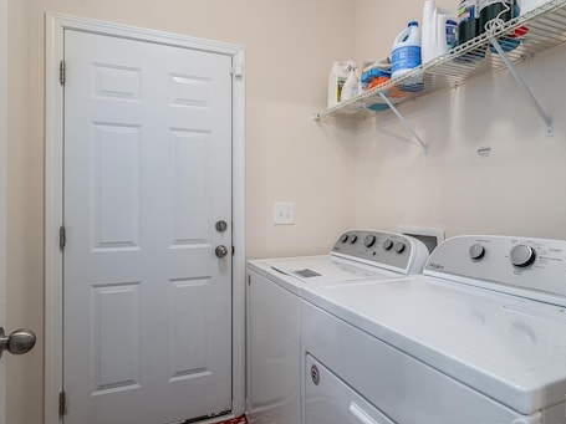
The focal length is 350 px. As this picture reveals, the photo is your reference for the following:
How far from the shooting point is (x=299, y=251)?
87.0 inches

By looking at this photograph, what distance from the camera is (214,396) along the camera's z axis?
203 centimetres

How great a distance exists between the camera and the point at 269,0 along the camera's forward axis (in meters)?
2.13

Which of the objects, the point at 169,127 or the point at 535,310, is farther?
the point at 169,127

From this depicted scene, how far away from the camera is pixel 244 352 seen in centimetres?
208

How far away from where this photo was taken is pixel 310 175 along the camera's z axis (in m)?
2.24

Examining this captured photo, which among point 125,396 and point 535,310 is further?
point 125,396

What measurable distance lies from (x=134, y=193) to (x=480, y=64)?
68.2 inches

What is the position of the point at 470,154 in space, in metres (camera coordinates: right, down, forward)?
(0.84, -0.26, 1.51)

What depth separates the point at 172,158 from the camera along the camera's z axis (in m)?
1.93

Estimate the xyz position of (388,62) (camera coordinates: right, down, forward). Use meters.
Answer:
(0.54, -0.76, 1.72)

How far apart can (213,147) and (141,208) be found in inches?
20.3

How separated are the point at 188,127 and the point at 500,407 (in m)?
1.82

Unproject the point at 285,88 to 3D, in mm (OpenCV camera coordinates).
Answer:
(20, -780, 2171)

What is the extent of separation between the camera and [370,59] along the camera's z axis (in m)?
2.19

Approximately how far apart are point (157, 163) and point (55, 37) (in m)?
0.75

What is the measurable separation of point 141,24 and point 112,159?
0.75m

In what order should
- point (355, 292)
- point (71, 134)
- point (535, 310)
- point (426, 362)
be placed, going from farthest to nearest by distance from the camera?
point (71, 134) > point (355, 292) > point (535, 310) > point (426, 362)

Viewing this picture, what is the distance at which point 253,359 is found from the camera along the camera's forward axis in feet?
6.28

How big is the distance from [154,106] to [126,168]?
14.5 inches

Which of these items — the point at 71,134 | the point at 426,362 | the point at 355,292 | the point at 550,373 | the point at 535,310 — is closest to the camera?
the point at 550,373

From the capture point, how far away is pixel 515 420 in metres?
0.56

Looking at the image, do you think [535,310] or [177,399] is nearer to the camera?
[535,310]
